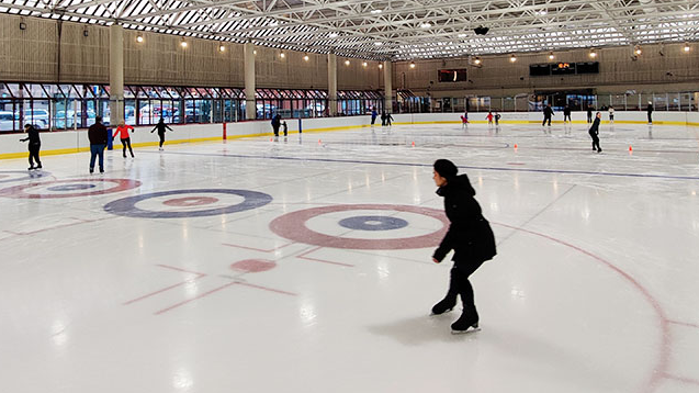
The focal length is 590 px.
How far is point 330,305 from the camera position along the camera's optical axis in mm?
4985

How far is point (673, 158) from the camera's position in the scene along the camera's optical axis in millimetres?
18923

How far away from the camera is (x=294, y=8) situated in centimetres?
3251

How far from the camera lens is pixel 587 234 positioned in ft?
26.1

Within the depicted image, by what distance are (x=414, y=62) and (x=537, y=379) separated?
6074 centimetres

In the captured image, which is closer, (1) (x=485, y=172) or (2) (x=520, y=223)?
(2) (x=520, y=223)

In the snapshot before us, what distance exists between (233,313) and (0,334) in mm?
1748

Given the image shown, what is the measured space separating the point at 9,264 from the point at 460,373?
519 centimetres

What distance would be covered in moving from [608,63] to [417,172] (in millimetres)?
45754

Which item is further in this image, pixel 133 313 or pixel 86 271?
pixel 86 271

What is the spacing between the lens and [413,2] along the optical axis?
3357cm

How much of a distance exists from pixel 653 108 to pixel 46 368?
46963 mm

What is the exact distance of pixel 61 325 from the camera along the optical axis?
444cm

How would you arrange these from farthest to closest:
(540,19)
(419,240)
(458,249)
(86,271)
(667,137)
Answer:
(540,19)
(667,137)
(419,240)
(86,271)
(458,249)

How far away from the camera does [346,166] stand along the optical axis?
57.2ft

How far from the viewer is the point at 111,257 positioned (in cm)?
661

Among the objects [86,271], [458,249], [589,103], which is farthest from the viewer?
[589,103]

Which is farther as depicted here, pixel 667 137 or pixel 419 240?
pixel 667 137

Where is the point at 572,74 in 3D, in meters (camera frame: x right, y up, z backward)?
(20.10, 11.12, -54.77)

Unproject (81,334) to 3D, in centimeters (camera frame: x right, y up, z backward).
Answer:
(-201, -103, -427)

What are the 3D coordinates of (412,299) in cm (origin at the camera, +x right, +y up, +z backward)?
(54, -90, -521)

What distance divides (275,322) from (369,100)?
53.8 meters

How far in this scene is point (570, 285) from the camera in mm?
5640
